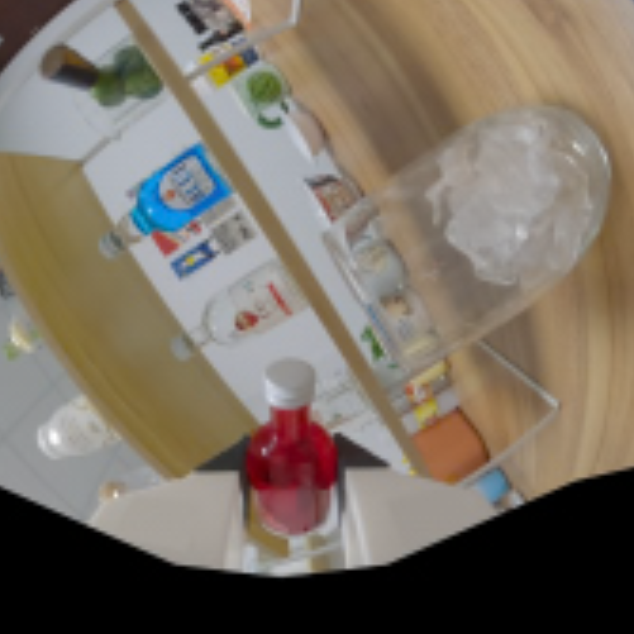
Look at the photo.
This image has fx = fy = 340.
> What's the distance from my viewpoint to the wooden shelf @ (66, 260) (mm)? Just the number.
218
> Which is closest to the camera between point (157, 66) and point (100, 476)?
point (157, 66)
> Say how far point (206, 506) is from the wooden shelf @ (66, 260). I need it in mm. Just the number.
248
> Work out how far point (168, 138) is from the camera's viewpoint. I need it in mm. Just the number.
1659
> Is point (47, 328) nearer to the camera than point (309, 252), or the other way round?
point (47, 328)
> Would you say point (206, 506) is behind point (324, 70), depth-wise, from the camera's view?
no
